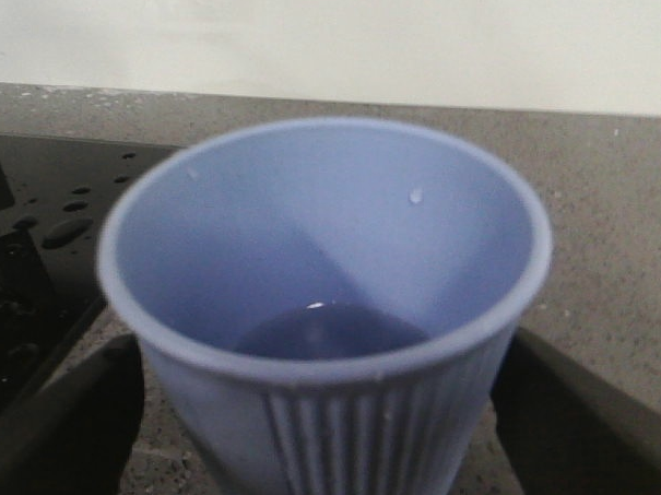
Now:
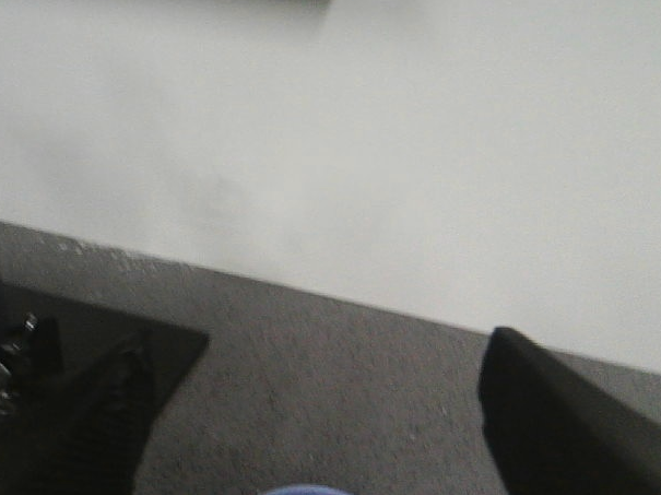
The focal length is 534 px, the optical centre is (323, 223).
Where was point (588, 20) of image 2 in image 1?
out of view
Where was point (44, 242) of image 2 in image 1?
[1, 91]
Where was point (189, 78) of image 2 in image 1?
out of view
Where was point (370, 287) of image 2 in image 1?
[424, 84]
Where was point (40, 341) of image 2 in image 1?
out of view
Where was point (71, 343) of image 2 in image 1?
[35, 180]
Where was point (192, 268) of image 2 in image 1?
[189, 96]
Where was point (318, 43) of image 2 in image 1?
out of view
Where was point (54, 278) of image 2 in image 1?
[13, 122]
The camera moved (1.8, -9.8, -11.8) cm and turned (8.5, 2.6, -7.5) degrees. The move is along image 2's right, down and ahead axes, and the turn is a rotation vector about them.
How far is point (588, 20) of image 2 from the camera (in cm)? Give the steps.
Same point in image 1: out of view, so can't triangulate
Depth by eye ≈ 40.1 cm
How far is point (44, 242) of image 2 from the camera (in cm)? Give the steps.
Same point in image 1: (1, 91)
Lens distortion: small
Without the rotation = (1, 91) rotated by (-8.5, -2.6, 7.5) degrees = (-7, 128)
Shift in y = 128 - 242 = -114 px
Pixels from centre = 128 - 223 = -95 px
Depth = (focal length · move down - pixels from centre · move ahead) / shift = (534 · (-9.8) - (-95) · (-11.8)) / (-114) = (-5233.2 - 1121) / (-114) = -6354.2 / (-114) = 55.7 cm
